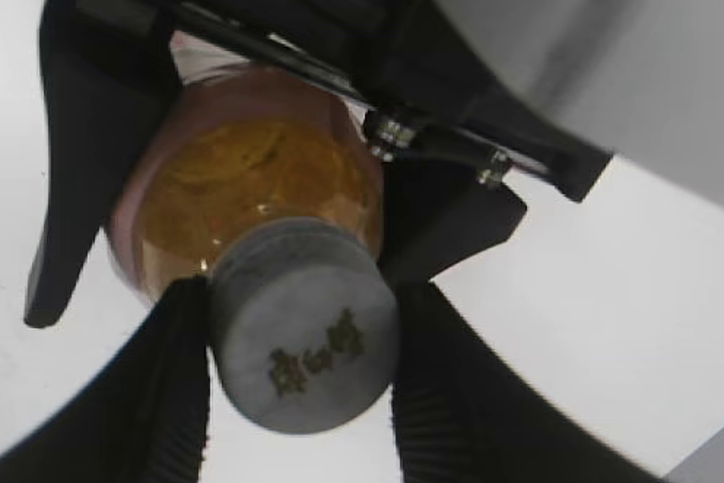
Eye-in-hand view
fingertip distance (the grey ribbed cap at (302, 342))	2.0 centimetres
